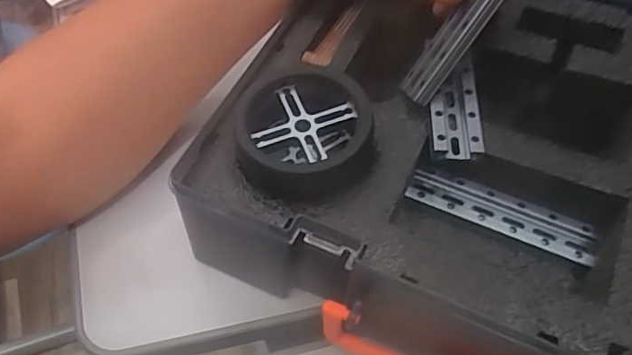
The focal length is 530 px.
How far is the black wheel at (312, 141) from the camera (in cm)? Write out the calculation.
Opposite edges: (233, 133), (373, 133)
Actual span ~ 6.8 cm
Apparent span = 373 - 233 = 140 px
Distance = focal length * actual span / apparent span = 530 * 6.8 / 140 = 25.7 cm
